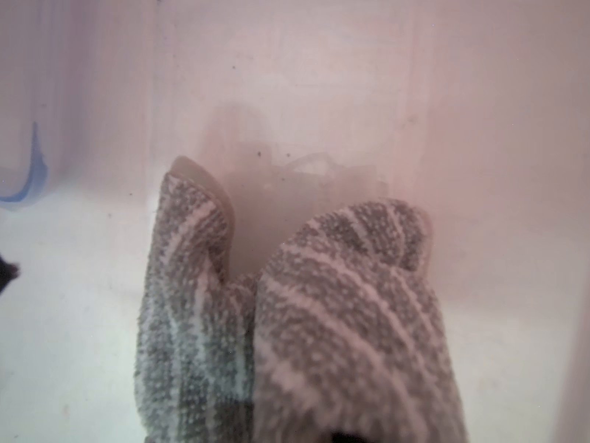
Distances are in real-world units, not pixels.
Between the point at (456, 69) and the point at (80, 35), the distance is 19 cm.
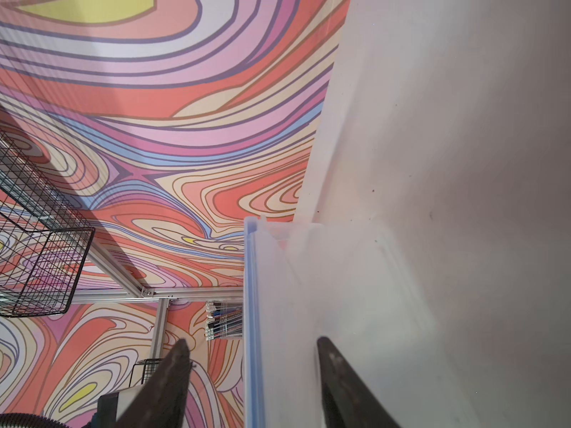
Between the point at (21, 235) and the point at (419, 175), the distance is 72 cm.
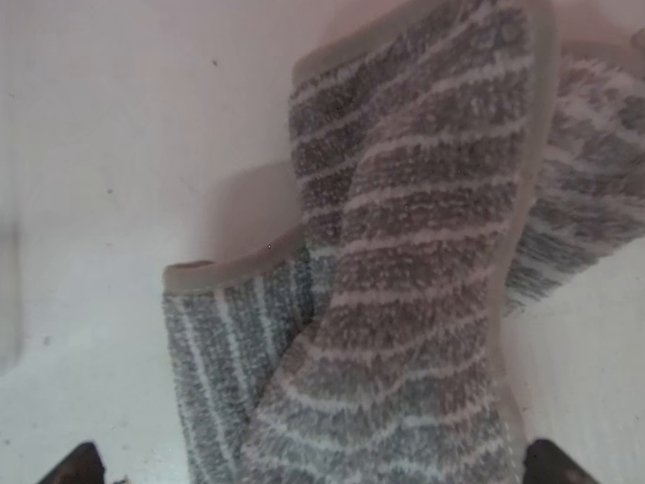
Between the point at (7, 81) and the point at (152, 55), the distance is 6 cm.
